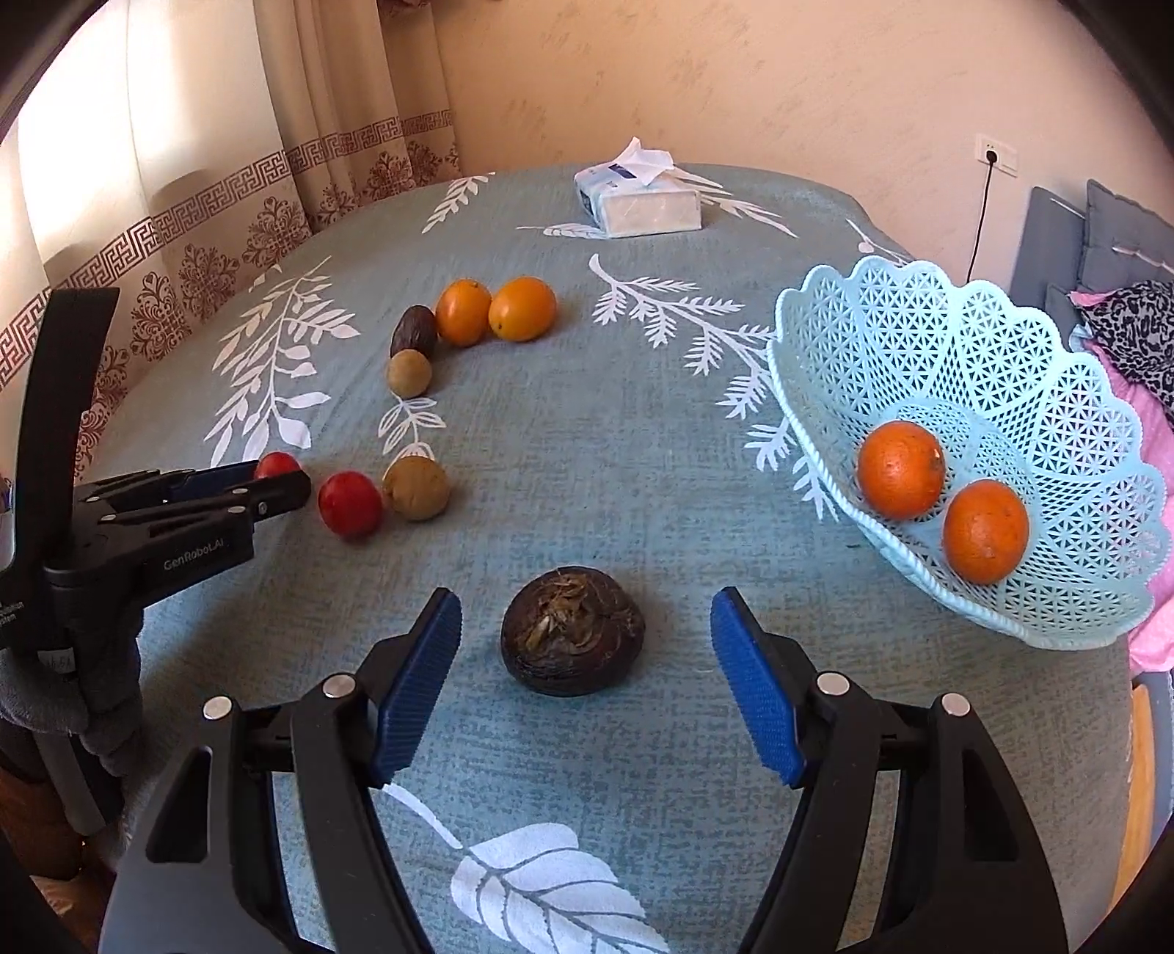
- Say right or left: which way should the light blue lattice basket at (807, 366) move to be centred horizontally in this photo?
= left
- From this view, does the dark brown fruit at (573, 638) appear wider than 70 mm? Yes or no?
= No
- Tell me whether the light blue lattice basket at (807, 366) has to head closer to the camera or farther from the camera to reach the dark brown fruit at (573, 638).
= closer
- As the image shows it, is the dark brown fruit at (573, 638) left or right of the light blue lattice basket at (807, 366)?
= left
- To get to the light blue lattice basket at (807, 366), what vertical direction in the photo does the dark brown fruit at (573, 638) need to move in?
= up
